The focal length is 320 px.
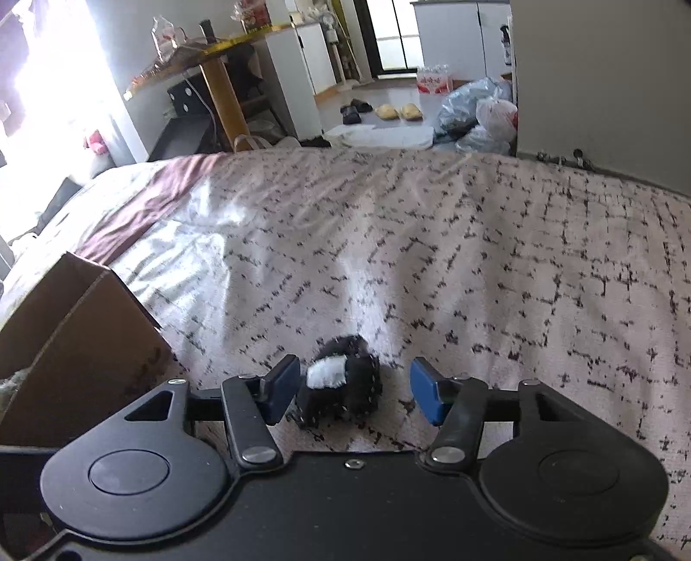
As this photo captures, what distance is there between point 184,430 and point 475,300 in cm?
19.2

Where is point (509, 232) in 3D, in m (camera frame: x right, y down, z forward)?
(0.131, -0.045, 0.249)

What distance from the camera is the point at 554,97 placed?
83.8 centimetres

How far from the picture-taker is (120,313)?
18.1cm

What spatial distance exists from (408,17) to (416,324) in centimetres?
297.3

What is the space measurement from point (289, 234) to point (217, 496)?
285mm

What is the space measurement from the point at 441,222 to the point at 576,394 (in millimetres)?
182

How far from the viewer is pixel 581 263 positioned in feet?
0.670

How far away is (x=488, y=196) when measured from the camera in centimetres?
28.5

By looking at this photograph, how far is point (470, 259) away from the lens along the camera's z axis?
234 mm

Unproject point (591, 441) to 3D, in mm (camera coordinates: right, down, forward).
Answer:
(52, 34, 50)

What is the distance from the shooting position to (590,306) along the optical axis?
0.179m

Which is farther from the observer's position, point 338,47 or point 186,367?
point 338,47

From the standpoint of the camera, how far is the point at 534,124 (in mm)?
965

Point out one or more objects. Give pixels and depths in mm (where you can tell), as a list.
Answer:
- patterned bedspread [474,267]: 227 mm
- wooden table [216,56]

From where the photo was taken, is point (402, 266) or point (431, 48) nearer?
point (402, 266)

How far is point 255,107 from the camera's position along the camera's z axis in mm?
1282

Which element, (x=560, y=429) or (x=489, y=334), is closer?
(x=560, y=429)
